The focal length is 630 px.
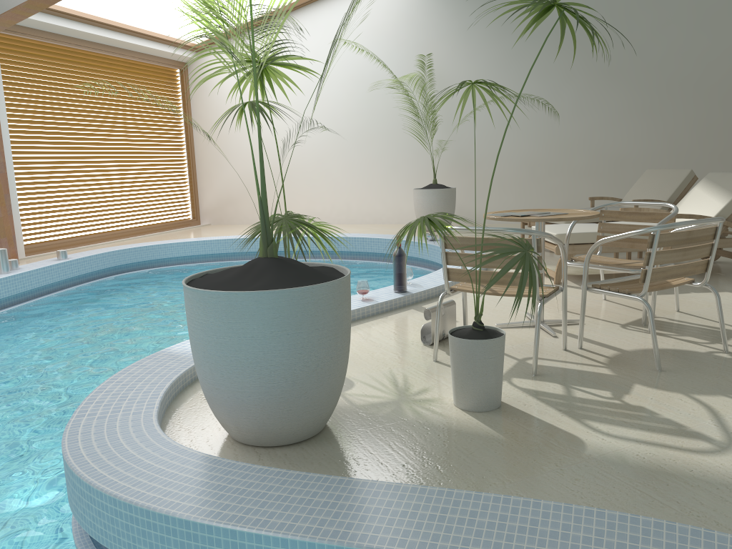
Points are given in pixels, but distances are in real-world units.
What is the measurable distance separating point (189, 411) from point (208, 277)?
671mm

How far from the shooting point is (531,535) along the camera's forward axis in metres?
1.68

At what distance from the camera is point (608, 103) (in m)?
9.54

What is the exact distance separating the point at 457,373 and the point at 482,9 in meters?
8.61

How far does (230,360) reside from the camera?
228cm

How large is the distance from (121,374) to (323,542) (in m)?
1.84

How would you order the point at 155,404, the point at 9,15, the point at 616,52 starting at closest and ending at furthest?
the point at 155,404, the point at 9,15, the point at 616,52

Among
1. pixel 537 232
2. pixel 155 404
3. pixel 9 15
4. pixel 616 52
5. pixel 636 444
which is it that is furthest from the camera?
pixel 616 52

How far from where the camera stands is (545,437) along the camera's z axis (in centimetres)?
245

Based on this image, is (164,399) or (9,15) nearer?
(164,399)

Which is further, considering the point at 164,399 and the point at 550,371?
the point at 550,371

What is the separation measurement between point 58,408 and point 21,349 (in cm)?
158

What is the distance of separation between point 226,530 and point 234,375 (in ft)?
2.04

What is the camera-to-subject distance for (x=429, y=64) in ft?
32.5

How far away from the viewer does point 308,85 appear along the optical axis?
11053 millimetres

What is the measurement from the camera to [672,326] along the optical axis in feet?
12.9

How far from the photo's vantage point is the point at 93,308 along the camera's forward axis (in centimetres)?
630

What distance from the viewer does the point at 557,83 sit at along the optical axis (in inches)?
383

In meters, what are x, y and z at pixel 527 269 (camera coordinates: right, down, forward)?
(0.60, -0.02, 2.34)

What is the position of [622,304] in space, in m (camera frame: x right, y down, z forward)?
(1.84, 0.22, 4.54)

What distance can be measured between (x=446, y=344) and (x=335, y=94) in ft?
26.4

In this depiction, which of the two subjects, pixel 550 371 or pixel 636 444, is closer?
pixel 636 444

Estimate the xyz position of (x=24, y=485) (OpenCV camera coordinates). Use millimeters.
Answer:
(-1485, 919, 2758)
